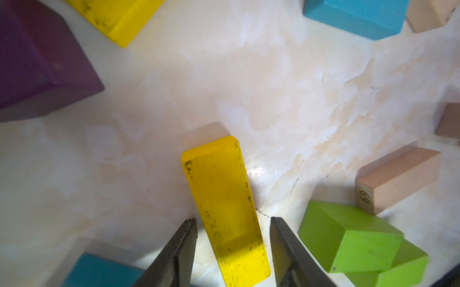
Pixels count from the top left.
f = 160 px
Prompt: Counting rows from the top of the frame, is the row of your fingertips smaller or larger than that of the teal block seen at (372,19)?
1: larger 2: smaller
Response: 1: larger

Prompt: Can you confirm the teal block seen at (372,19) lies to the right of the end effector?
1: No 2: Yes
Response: 2: Yes

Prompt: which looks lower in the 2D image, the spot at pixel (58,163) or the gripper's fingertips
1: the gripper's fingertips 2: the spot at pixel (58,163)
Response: 1: the gripper's fingertips

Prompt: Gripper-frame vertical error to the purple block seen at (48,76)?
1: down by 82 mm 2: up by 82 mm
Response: 2: up by 82 mm

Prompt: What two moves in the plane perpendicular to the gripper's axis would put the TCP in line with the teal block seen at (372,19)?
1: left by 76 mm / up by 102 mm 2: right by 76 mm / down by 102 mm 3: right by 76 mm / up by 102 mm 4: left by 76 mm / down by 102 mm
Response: 3: right by 76 mm / up by 102 mm

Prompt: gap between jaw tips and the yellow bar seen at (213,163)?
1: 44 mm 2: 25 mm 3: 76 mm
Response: 1: 44 mm

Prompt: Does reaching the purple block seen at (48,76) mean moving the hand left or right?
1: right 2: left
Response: 2: left

